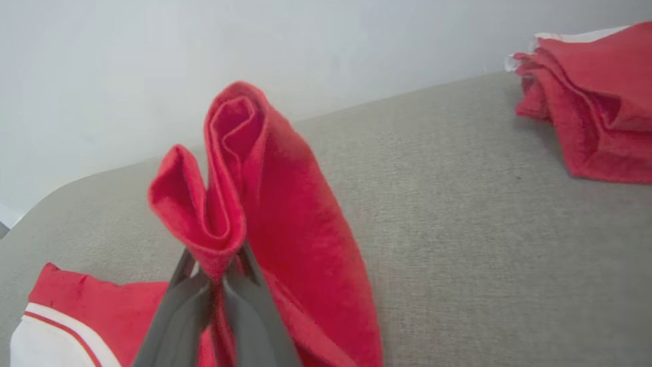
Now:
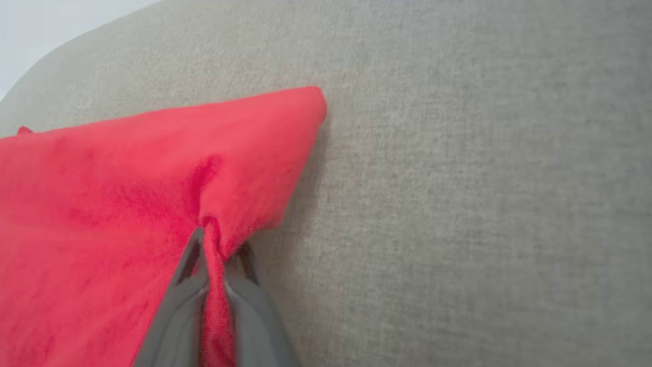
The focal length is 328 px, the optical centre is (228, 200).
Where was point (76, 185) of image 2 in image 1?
[96, 307]
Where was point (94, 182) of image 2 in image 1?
[108, 305]
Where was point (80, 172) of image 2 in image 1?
[99, 298]
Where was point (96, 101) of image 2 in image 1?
[107, 241]
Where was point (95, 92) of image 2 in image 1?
[107, 233]
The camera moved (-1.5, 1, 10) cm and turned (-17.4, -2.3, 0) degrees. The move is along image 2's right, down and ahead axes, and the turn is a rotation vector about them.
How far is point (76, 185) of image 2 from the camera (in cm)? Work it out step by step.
Same point in image 1: (96, 307)
Lens distortion: small
Corrected for the turn = (96, 307) rotated by (17.4, 2.3, 0) degrees = (117, 203)
Disparity in x = 117 - 76 = 41 px
Pixels from centre = 117 - 228 = -111 px
Depth = (focal length · move right - pixels from centre · move ahead) / disparity = (328 · (-1.5) - (-111) · 10) / 41 = (-492 - (-1110)) / 41 = 618 / 41 = 15.1 cm
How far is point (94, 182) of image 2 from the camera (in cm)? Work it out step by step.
Same point in image 1: (108, 305)
Lens distortion: small
Corrected for the turn = (108, 305) rotated by (17.4, 2.3, 0) degrees = (128, 201)
Disparity in x = 128 - 94 = 34 px
Pixels from centre = 128 - 228 = -100 px
Depth = (focal length · move right - pixels from centre · move ahead) / disparity = (328 · (-1.5) - (-100) · 10) / 34 = (-492 - (-1000)) / 34 = 508 / 34 = 14.9 cm
